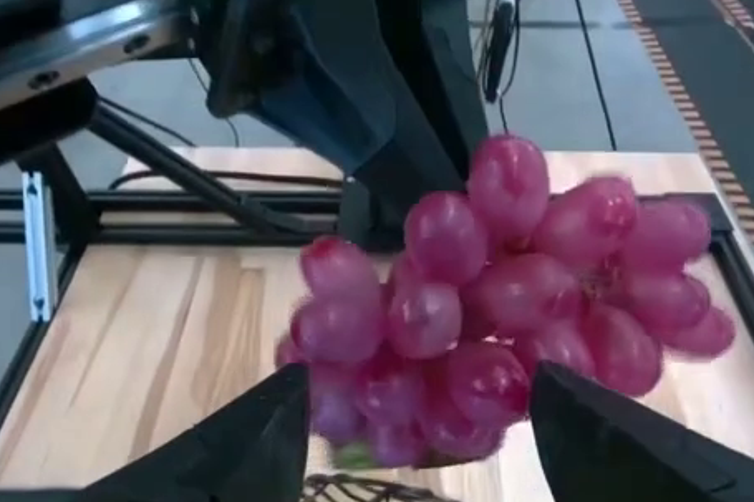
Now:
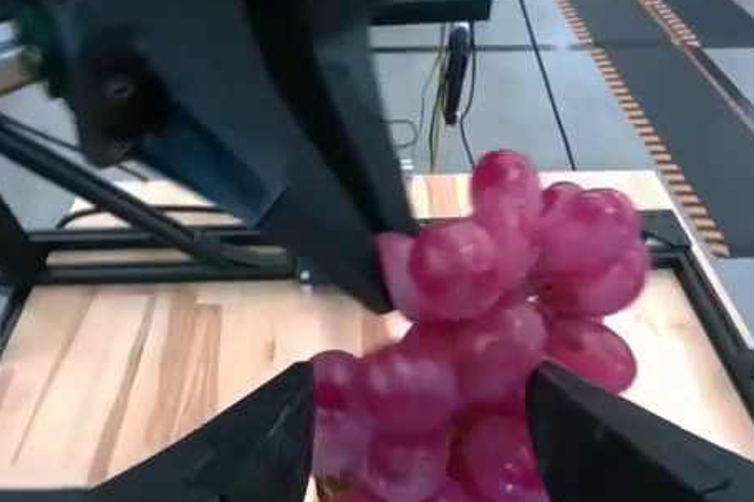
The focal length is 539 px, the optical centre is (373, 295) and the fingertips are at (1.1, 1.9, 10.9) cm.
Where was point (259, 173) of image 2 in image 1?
[369, 123]
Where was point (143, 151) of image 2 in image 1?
[261, 104]
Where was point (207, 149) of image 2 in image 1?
[319, 104]
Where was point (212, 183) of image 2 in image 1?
[317, 134]
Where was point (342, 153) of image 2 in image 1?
[440, 108]
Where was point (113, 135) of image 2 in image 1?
[243, 87]
